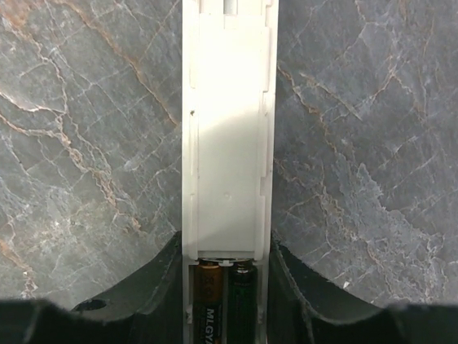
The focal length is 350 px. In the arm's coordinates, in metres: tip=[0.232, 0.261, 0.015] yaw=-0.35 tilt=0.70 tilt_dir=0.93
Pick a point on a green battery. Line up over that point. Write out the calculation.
Green battery: at (240, 341)
Spot straight below the gripper: (226, 236)
Offset right in the picture ≈ -0.006 m (measured parallel to the ground, though from here the point appears right of the landing spot)
Offset up in the picture ≈ -0.019 m
Picture right, in the arm's axes = (cos(yaw), sin(yaw)) = (cos(-0.35), sin(-0.35)) = (0.939, -0.343)
Picture up, in the arm's axes = (-sin(yaw), cos(yaw)) = (0.343, 0.939)
Move = offset right * picture right + offset up * picture up = -0.006 * (0.939, -0.343) + (-0.019) * (0.343, 0.939) = (-0.012, -0.016) m
Target = tip + move = (0.232, 0.261) + (-0.012, -0.016) = (0.220, 0.245) m
Length of the move = sqrt((-0.012)^2 + (-0.016)^2) = 0.02000 m
Lined up before the move (within 0.02 m)? 0.02000 >= 0.02, so no
